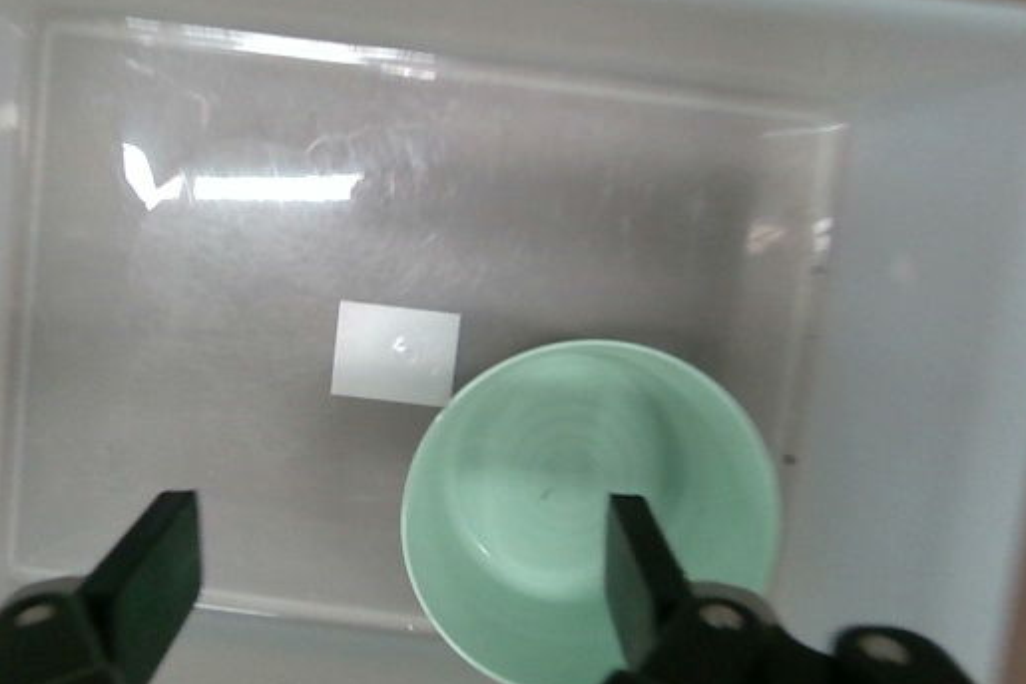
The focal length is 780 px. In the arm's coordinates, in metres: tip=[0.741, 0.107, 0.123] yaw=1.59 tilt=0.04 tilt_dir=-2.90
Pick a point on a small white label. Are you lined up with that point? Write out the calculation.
Small white label: at (393, 351)
Going straight down, the gripper lands at: (427, 407)
Gap right in the picture ≈ -0.013 m
Gap up in the picture ≈ 0.021 m
Picture right, in the arm's axes = (cos(yaw), sin(yaw)) = (cos(1.59), sin(1.59)) = (-0.019, 1.000)
Picture up, in the arm's axes = (-sin(yaw), cos(yaw)) = (-1.000, -0.019)
Move = gap right × picture right + gap up × picture up = -0.013 × (-0.019, 1.000) + 0.021 × (-1.000, -0.019) = (-0.021, -0.013) m
New position = tip + move = (0.741, 0.107) + (-0.021, -0.013) = (0.720, 0.094) m
Length of the move = √((-0.021)² + (-0.013)²) = 0.025 m
Lined up (within 0.02 m)? 0.025 ≥ 0.02, so no
